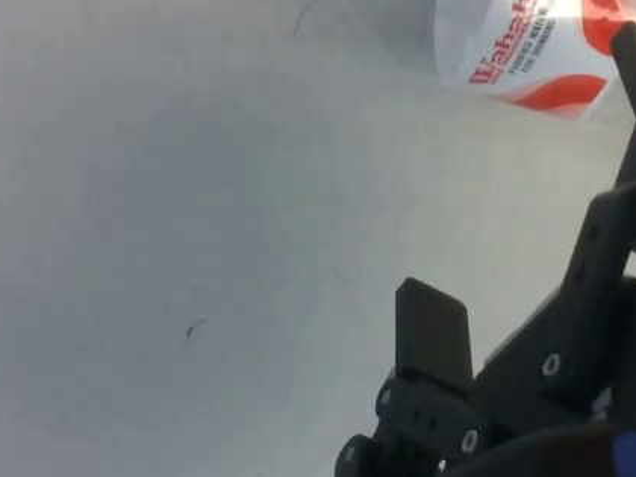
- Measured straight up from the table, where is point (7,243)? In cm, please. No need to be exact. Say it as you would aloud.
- zero centimetres
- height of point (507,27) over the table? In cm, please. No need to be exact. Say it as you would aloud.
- seven centimetres
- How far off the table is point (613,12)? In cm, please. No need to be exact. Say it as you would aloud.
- six centimetres
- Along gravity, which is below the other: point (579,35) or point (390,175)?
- point (390,175)
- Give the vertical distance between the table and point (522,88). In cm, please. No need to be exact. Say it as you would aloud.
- six centimetres
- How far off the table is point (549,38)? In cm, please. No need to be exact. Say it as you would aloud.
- seven centimetres
